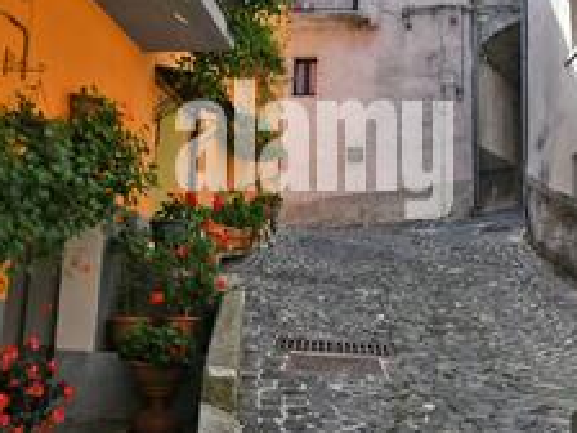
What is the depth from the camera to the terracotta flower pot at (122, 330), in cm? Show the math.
Edge pixels: (108, 348), (144, 315)
Actual size across the view ≈ 39.2 cm
Size in the image = √((144 - 108)² + (348 - 315)²) = 49 px
Focal length ≈ 770 px
Distance = focal length × actual size / size in the image = 770 × 39.2 / 49 = 616.0 cm
